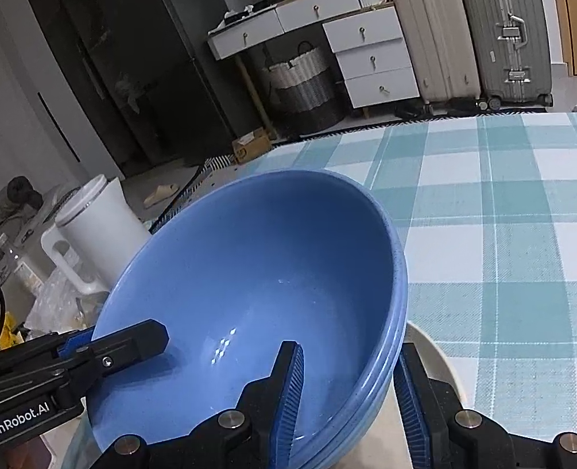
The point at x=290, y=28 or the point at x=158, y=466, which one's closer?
the point at x=158, y=466

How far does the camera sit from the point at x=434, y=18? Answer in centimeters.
135.4 cm

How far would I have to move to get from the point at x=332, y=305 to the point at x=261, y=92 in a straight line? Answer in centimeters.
228.4 cm

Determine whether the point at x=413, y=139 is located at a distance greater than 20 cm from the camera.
yes

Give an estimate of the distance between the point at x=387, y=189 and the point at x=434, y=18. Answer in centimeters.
143.6 cm

